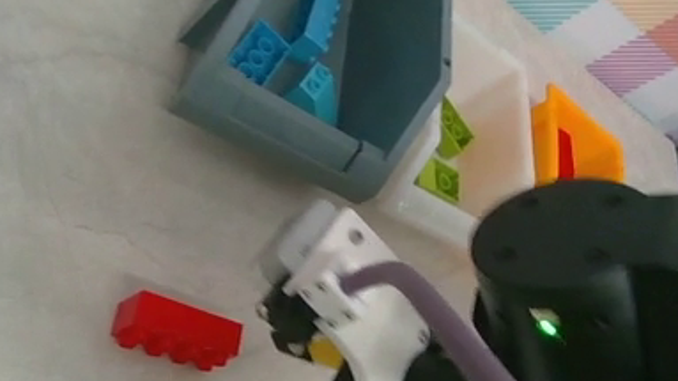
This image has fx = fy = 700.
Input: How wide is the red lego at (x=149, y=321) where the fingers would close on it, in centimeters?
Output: ~2.9 cm
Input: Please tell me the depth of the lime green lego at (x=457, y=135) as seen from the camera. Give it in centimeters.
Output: ~61.5 cm
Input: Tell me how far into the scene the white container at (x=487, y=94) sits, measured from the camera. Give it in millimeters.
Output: ~633 mm
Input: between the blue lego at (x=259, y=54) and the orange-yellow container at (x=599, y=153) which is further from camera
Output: The orange-yellow container
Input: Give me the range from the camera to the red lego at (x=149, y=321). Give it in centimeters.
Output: ~36.1 cm
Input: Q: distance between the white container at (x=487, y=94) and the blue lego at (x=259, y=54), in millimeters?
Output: ~238 mm
